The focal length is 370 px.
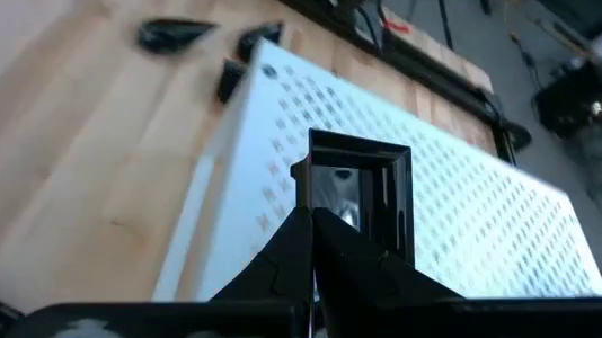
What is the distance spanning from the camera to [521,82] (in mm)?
3267

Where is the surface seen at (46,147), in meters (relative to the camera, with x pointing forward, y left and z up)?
(0.285, 0.205, 0.018)

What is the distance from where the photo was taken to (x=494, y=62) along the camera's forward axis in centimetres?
321.5

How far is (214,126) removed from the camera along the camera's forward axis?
381mm

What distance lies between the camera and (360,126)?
9.76 inches

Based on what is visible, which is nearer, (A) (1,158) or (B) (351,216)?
(B) (351,216)

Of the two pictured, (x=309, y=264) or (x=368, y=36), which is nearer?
(x=309, y=264)

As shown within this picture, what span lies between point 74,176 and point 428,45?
0.681 m

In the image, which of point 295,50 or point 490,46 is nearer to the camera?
point 295,50

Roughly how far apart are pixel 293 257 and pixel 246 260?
9.0cm

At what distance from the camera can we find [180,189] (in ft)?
1.073

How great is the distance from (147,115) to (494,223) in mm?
311

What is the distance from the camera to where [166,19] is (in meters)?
0.406

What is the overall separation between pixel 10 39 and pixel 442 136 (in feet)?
1.254

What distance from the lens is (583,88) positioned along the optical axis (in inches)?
115.80

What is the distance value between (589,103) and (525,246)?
333.3cm

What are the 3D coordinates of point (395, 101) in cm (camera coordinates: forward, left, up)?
(57.9, -14.6, 10.5)

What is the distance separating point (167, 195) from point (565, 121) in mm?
3493

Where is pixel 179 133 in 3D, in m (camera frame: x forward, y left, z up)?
(0.355, 0.119, 0.035)

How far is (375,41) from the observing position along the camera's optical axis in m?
0.597

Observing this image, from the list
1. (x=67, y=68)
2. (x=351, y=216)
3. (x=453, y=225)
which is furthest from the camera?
(x=67, y=68)

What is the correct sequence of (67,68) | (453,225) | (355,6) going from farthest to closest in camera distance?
(355,6)
(67,68)
(453,225)

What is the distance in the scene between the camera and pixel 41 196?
0.267 meters
